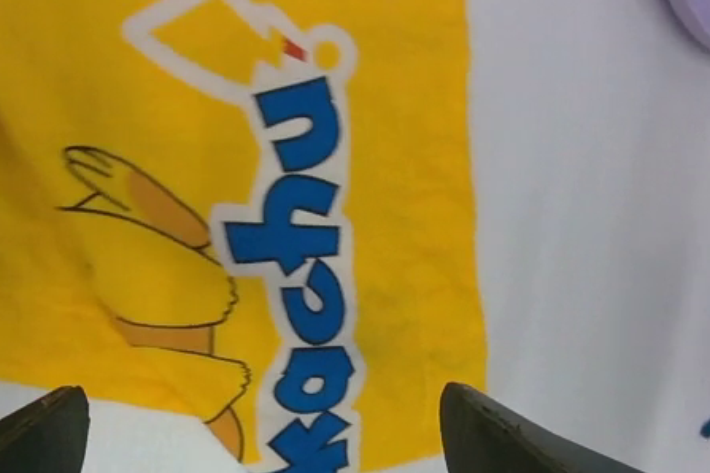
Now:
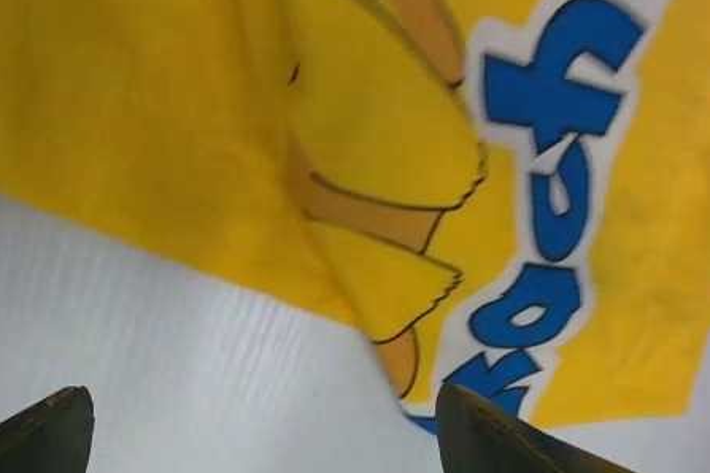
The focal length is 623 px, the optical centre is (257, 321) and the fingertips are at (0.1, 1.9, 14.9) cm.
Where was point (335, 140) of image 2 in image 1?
[124, 295]
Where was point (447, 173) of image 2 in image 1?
[208, 301]
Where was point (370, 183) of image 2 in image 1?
[155, 316]
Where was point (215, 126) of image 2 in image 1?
[60, 298]
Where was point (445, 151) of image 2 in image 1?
[203, 287]
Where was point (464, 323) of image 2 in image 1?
[272, 398]
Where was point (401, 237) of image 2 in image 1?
[191, 347]
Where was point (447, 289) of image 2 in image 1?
[246, 376]
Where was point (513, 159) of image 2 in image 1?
[262, 283]
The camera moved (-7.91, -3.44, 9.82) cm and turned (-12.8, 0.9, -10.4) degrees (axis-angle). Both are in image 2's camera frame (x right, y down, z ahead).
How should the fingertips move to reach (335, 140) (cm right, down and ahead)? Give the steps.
In image 1: (124, 295)
Lens distortion: small
Corrected for the turn = (124, 295) rotated by (12.8, -0.9, 10.4) degrees = (128, 126)
Disparity in x = 128 - 335 = -207 px
Pixels from centre = 128 - 257 = -129 px
Depth = (focal length * move right - pixels from centre * move ahead) / disparity = (623 * (-7.91) - (-129) * 9.82) / (-207) = (-4927.93 - (-1266.78)) / (-207) = -3661.15 / (-207) = 17.7 cm
Right of the camera = (x - centre x) * depth / focal length = (335 - 257) * 17.7 / 623 = 2.2 cm
Down from the camera = (y - centre y) * depth / focal length = (140 - 321) * 17.7 / 623 = -5.1 cm
Offset = (right, down, depth) - fingertips = (2.2, -5.1, 17.7) - (0.1, 1.9, 14.9) = (2.1, -7.0, 2.8) cm
Would the fingertips close on that exact spot? no
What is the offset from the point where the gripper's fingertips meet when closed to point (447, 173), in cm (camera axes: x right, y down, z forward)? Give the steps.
In image 1: (208, 301)
Lens distortion: small
Corrected for the turn = (208, 301) rotated by (12.8, -0.9, 10.4) degrees = (214, 149)
Disparity in x = 214 - 447 = -233 px
Pixels from centre = 214 - 257 = -43 px
Depth = (focal length * move right - pixels from centre * move ahead) / disparity = (623 * (-7.91) - (-43) * 9.82) / (-233) = (-4927.93 - (-422.26)) / (-233) = -4505.67 / (-233) = 19.3 cm
Right of the camera = (x - centre x) * depth / focal length = (447 - 257) * 19.3 / 623 = 5.9 cm
Down from the camera = (y - centre y) * depth / focal length = (173 - 321) * 19.3 / 623 = -4.6 cm
Offset = (right, down, depth) - fingertips = (5.9, -4.6, 19.3) - (0.1, 1.9, 14.9) = (5.8, -6.5, 4.4) cm
Would the fingertips close on that exact spot? no
